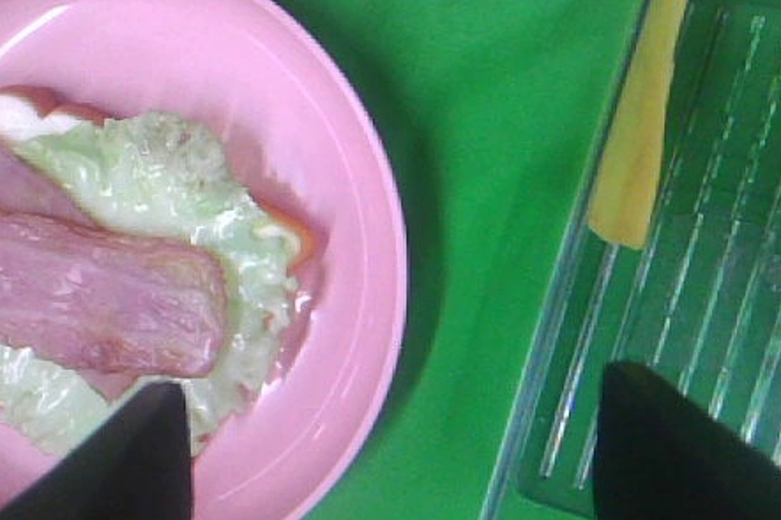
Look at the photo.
To center the gripper on the plate near <133, 27>, go left or right?
The answer is left.
How far above or below the gripper's pointing line is the plate near <133, 27> in the wrist camera image? In millimeters, please. No need to be exact.
I'd say 21 mm up.
I want to know how far the plate near <133, 27> is from the camera. In millimeters, please. No need to be exact.
The depth is 306 mm.
